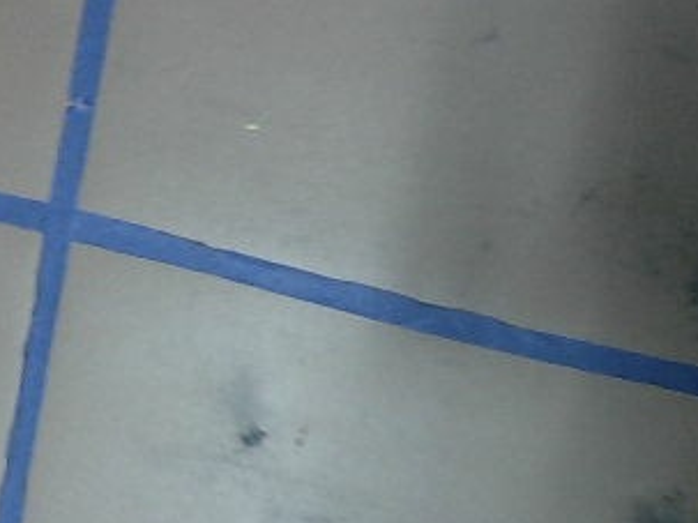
Query: I'm wondering how far the spot at pixel <457, 93> is from the spot at pixel <590, 399>.
A. 113 millimetres
B. 197 millimetres
Result: A. 113 millimetres
Query: Between the spot at pixel <501, 293> and the spot at pixel <438, 309>, how far is it?
Result: 22 millimetres
Query: please estimate depth for the spot at pixel <457, 93>
A. 357 millimetres
B. 574 millimetres
Result: A. 357 millimetres
Query: Find out if the spot at pixel <438, 309> is farther than 200 millimetres from the camera
A. No
B. Yes
Result: B. Yes
Query: Range to the spot at pixel <256, 413>?
A. 181 millimetres
B. 373 millimetres
C. 88 millimetres
Result: B. 373 millimetres
Query: From the camera, how far is the spot at pixel <501, 473>?
A. 365 millimetres
B. 204 millimetres
C. 114 millimetres
D. 64 millimetres
Result: A. 365 millimetres
Query: How far away from the viewer does the spot at pixel <482, 247> sit?
A. 359 millimetres
B. 196 millimetres
Result: A. 359 millimetres
Query: Along the viewing direction, how far away is the spot at pixel <501, 293>?
A. 233 millimetres
B. 360 millimetres
Result: B. 360 millimetres
